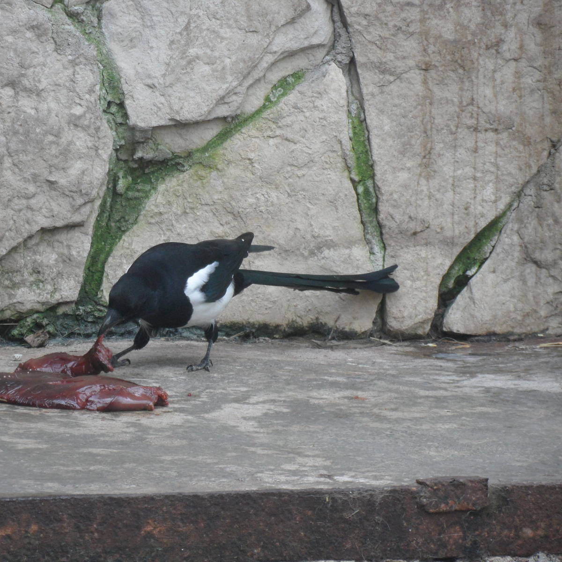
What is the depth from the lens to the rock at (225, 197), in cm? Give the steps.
Opposite edges: (106, 265), (382, 265)
Real size across the line of sight: about 35.5 cm
Size in the image = 382 - 106 = 276 px
Focal length: about 6460 px
Distance = focal length * real size / size in the image = 6460 * 35.5 / 276 = 830.9 cm
